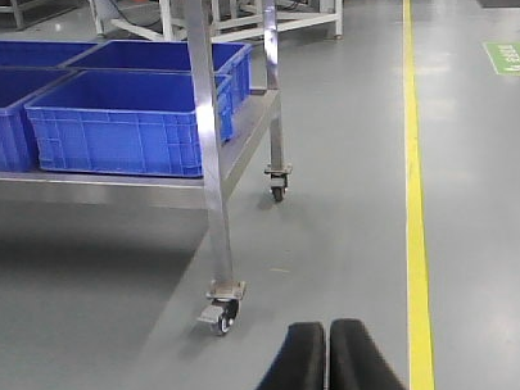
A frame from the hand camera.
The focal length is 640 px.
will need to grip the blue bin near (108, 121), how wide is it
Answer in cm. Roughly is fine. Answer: 40 cm wide.
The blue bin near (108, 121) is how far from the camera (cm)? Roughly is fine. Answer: Maybe 148 cm.
